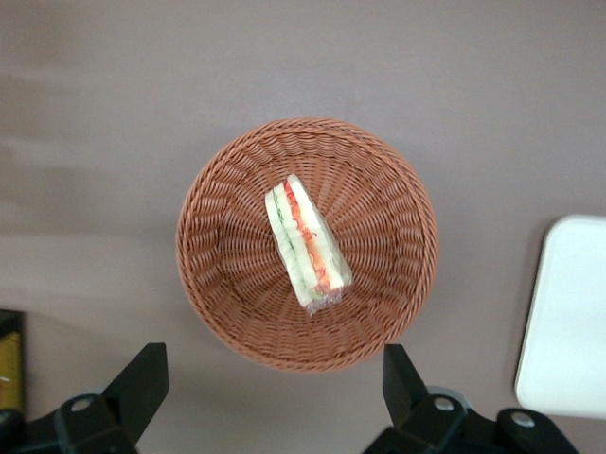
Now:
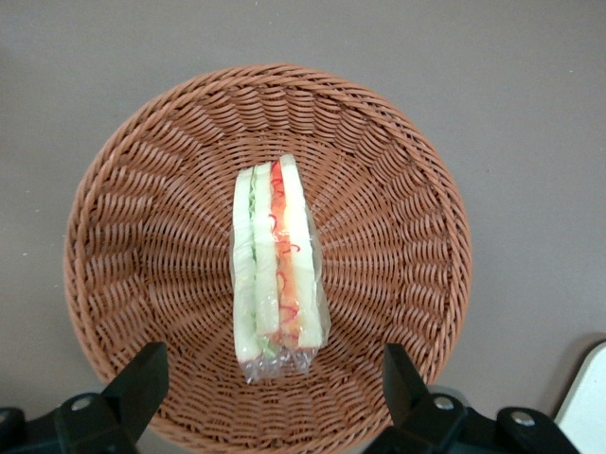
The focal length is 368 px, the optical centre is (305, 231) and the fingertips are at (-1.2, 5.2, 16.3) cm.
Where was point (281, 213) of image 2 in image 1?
[300, 216]
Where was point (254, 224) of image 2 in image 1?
[285, 228]
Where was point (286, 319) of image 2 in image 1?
[320, 277]
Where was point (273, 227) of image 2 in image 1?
[297, 226]
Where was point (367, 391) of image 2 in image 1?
[392, 305]
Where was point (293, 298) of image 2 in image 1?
[320, 264]
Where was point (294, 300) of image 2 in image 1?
[321, 265]
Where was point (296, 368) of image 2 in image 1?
[336, 302]
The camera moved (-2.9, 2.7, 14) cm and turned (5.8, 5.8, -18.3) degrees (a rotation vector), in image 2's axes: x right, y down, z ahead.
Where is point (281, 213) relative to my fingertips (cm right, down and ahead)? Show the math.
Match in image 1: (300, 216)
Lens distortion: small
With the camera's turn undone = (300, 216) rotated by (-5.8, -5.8, 18.3) degrees = (262, 246)
Disparity in y = 246 − 213 = 33 px
Pixels from centre = 246 − 231 = 15 px
Depth = (focal length × move down − pixels from centre × move ahead) ÷ disparity = (368 × 2.7 − 15 × 14) ÷ 33 = (993.6 − 210) ÷ 33 = 783.6 ÷ 33 = 23.7 cm
Right of the camera = (x − centre x) × depth ÷ focal length = (281 − 305) × 23.7 ÷ 368 = -1.5 cm
Down from the camera = (y − centre y) × depth ÷ focal length = (213 − 231) × 23.7 ÷ 368 = -1.2 cm
From the fingertips = (right, down, depth) − fingertips = (-1.5, -1.2, 23.7) − (-1.2, 5.2, 16.3) = (-0.3, -6.4, 7.4) cm
Between the fingers? no
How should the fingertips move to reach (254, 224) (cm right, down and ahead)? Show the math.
Match in image 1: (285, 228)
Lens distortion: small
With the camera's turn undone = (285, 228) rotated by (-5.8, -5.8, 18.3) degrees = (244, 253)
Disparity in y = 253 − 224 = 29 px
Pixels from centre = 253 − 231 = 22 px
Depth = (focal length × move down − pixels from centre × move ahead) ÷ disparity = (368 × 2.7 − 22 × 14) ÷ 29 = (993.6 − 308) ÷ 29 = 685.6 ÷ 29 = 23.6 cm
Right of the camera = (x − centre x) × depth ÷ focal length = (254 − 305) × 23.6 ÷ 368 = -3.3 cm
Down from the camera = (y − centre y) × depth ÷ focal length = (224 − 231) × 23.6 ÷ 368 = -0.4 cm
From the fingertips = (right, down, depth) − fingertips = (-3.3, -0.4, 23.6) − (-1.2, 5.2, 16.3) = (-2.1, -5.6, 7.3) cm
Between the fingers? no
